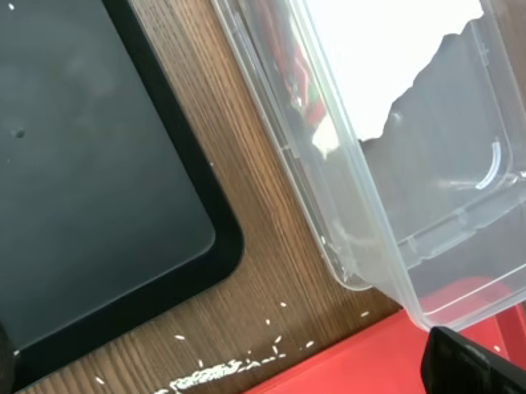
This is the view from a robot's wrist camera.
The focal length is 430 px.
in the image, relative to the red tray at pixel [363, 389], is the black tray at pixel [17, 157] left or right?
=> left
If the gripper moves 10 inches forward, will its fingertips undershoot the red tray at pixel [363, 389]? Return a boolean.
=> False
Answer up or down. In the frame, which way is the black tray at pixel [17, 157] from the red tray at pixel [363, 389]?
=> up
